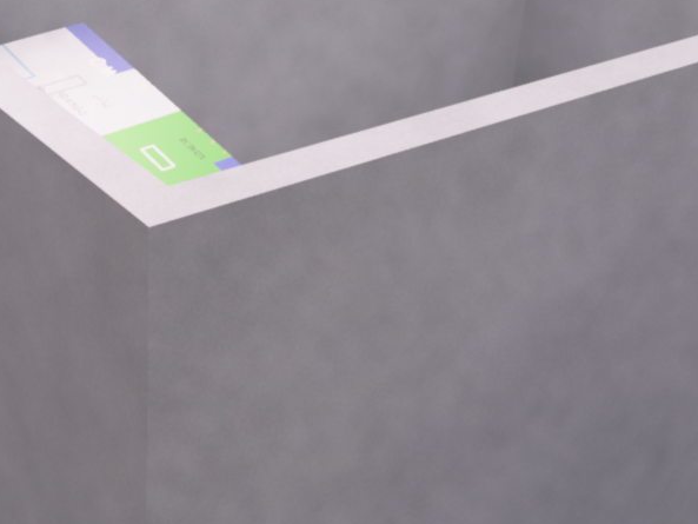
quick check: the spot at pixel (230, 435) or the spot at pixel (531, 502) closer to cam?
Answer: The spot at pixel (230, 435) is the nearer one.
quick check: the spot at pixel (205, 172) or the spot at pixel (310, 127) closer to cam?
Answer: The spot at pixel (205, 172) is the nearer one.
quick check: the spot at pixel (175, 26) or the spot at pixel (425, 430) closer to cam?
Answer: The spot at pixel (425, 430) is the nearer one.
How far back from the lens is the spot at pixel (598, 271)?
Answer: Maybe 35.6 centimetres.
